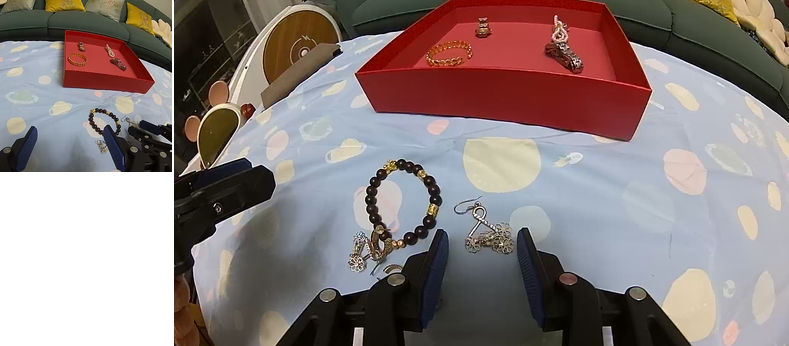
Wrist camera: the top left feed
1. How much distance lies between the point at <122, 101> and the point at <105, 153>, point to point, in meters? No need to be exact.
Approximately 0.12 m.
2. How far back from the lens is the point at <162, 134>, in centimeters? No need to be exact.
It's 16 cm away.
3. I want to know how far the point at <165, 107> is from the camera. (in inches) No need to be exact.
11 in, roughly.
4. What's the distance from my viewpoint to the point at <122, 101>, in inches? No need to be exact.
It's roughly 10 in from the lens.
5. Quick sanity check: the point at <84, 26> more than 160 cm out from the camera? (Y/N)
N
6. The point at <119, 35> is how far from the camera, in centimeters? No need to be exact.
About 86 cm.
